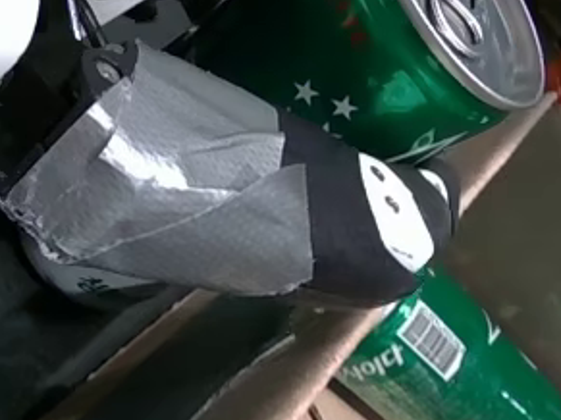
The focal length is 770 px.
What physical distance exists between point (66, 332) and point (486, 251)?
0.161 m

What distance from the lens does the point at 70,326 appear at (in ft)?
0.694

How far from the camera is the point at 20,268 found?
205 millimetres

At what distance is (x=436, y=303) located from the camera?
0.246 metres

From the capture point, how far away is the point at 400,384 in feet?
0.794

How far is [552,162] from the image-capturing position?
271 mm

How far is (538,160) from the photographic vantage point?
272 mm

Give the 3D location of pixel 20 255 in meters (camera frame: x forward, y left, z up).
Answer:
(0.206, 0.072, -0.012)

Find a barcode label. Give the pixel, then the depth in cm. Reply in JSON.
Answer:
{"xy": [430, 340], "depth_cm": 24.1}

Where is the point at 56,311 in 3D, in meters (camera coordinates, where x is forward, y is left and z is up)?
(0.210, 0.062, -0.028)

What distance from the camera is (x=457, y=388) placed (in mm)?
249

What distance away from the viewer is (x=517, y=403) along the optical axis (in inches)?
10.41
